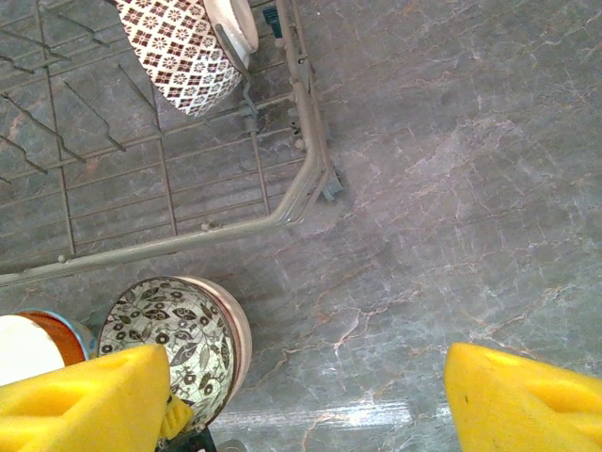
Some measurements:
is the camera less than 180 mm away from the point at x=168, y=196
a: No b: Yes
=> a
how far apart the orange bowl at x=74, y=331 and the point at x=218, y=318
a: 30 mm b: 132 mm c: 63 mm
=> b
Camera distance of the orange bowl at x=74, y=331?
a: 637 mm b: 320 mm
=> b
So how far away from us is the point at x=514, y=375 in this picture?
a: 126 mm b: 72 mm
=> b
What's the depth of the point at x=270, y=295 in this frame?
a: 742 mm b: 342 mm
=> b
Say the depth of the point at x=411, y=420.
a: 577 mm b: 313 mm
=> b
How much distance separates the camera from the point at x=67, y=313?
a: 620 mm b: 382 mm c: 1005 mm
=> b
